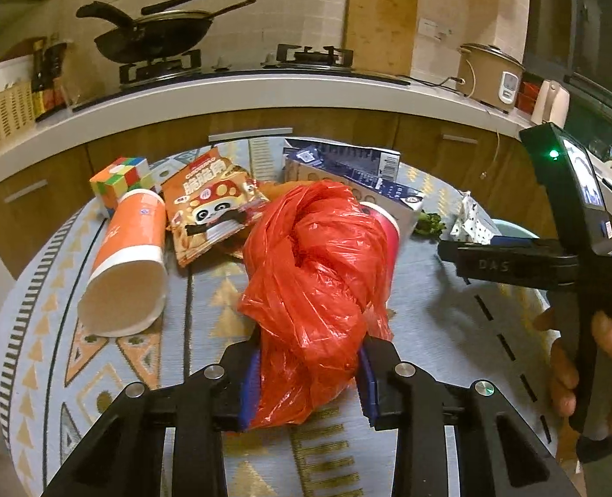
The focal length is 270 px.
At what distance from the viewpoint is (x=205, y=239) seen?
19.7 cm

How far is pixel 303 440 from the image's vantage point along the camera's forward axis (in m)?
0.122

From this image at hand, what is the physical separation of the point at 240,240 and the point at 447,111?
21.27 inches

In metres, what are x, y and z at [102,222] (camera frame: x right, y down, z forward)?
(-0.247, -0.033, 0.256)

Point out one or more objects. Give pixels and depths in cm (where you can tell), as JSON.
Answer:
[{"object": "colour cube", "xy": [119, 179], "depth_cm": 22.2}, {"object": "red cup", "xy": [392, 236]}, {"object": "orange cup", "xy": [130, 262], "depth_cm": 13.1}, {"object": "red bag", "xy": [316, 280], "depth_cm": 9.6}, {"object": "panda snack bag", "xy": [211, 210], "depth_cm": 21.3}, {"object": "patterned cloth", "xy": [451, 328], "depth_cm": 17.6}]

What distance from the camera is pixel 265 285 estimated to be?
0.094 meters

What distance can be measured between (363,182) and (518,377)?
0.672ft

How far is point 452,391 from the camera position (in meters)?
0.065

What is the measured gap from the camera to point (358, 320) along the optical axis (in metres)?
0.092

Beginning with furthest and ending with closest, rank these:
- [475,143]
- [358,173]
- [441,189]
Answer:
1. [475,143]
2. [441,189]
3. [358,173]

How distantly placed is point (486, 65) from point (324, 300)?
1064 millimetres

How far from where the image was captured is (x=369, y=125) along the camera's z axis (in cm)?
47.8

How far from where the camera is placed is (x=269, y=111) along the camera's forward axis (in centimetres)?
40.4

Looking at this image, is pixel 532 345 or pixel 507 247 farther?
pixel 532 345

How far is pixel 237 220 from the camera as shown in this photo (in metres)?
0.203

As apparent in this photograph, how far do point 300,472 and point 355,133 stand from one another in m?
0.519

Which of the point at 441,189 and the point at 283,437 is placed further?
the point at 441,189

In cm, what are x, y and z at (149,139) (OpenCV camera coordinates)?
(-25.7, -18.0, 36.3)
